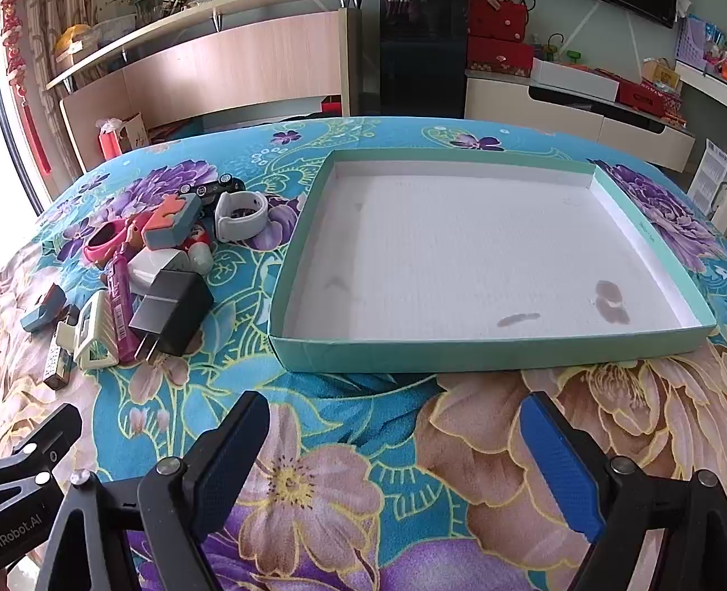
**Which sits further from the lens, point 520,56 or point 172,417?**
point 520,56

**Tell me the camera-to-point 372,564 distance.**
113 millimetres

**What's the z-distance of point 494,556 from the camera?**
109 millimetres

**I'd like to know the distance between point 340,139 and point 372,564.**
421 millimetres

